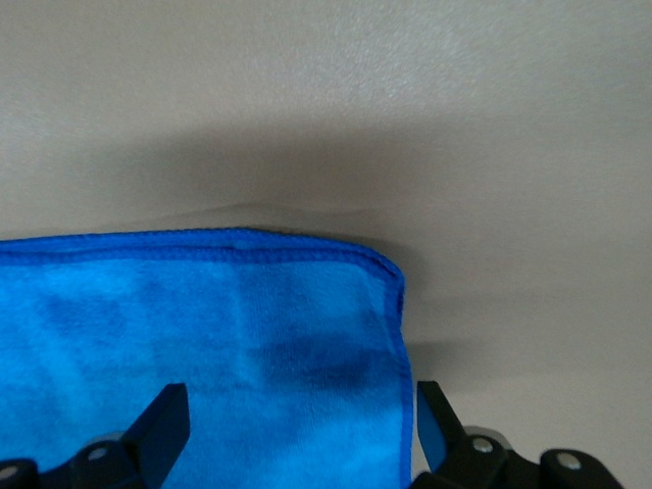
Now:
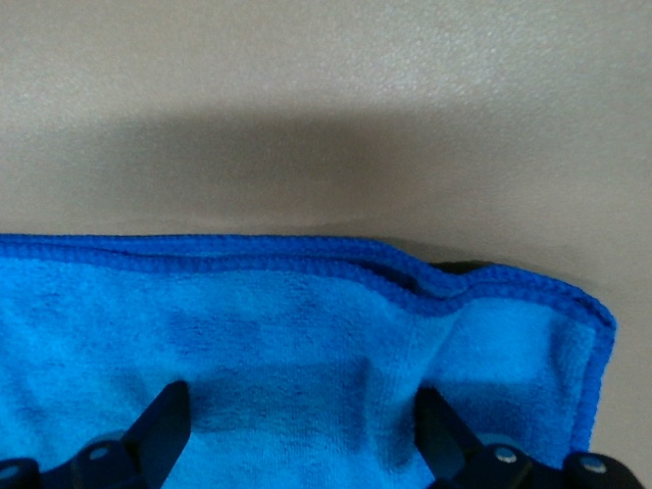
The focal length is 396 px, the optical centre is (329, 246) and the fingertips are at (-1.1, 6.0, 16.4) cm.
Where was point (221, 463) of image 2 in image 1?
[110, 420]
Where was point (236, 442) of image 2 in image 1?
[119, 401]
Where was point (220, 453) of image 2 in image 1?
[108, 412]
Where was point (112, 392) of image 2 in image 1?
[13, 367]
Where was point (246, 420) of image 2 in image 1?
[123, 382]
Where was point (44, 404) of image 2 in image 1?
out of view
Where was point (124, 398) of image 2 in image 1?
[24, 371]
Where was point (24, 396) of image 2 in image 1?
out of view
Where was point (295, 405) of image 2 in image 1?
[157, 366]
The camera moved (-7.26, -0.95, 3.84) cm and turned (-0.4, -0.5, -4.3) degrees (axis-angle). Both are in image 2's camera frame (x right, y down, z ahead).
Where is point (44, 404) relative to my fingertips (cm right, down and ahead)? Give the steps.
In image 1: out of view, so can't triangulate
Depth by eye ≈ 15.0 cm
Right of the camera ≈ -10.9 cm
Down from the camera ≈ 6.1 cm
Offset = (right, down, depth) − fingertips = (-10.9, 6.1, 15.0) − (-1.1, 6.0, 16.4) = (-9.8, 0.1, -1.4) cm
Between the fingers? no
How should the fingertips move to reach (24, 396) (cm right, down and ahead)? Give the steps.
In image 1: out of view, so can't triangulate
Depth by eye ≈ 15.0 cm
Right of the camera = (x − centre x) × depth / focal length = (24 − 329) × 15.0 / 396 = -11.6 cm
Down from the camera = (y − centre y) × depth / focal length = (396 − 246) × 15.0 / 396 = 5.7 cm
Offset = (right, down, depth) − fingertips = (-11.6, 5.7, 15.0) − (-1.1, 6.0, 16.4) = (-10.5, -0.3, -1.4) cm
Between the fingers? no
